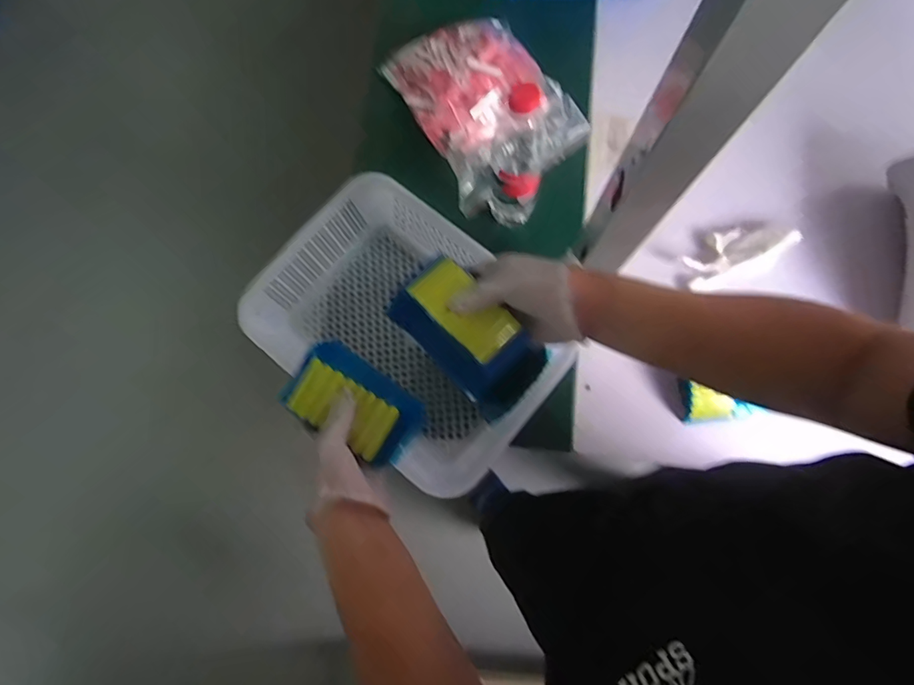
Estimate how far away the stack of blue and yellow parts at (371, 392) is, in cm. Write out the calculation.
Edge pixels: (301, 365), (407, 443)
Actual size ≈ 11.9 cm
Size in the image = √((407 − 301)² + (443 − 365)²) = 132 px
Focal length ≈ 480 px
Distance = focal length × actual size ÷ size in the image = 480 × 11.9 ÷ 132 = 43.3 cm
